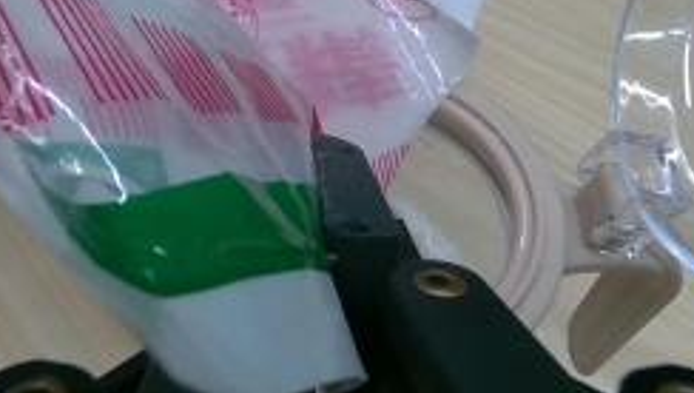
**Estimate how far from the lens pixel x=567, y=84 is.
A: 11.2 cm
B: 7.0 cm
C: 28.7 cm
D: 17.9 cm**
C

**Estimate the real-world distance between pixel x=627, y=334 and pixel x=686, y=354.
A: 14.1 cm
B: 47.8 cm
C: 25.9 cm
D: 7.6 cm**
D

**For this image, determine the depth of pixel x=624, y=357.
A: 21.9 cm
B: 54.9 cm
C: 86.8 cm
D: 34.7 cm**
A

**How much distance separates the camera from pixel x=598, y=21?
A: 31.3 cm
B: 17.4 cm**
A

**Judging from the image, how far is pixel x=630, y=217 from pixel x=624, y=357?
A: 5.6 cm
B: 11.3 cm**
B

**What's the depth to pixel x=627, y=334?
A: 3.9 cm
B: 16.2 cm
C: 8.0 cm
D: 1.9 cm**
B

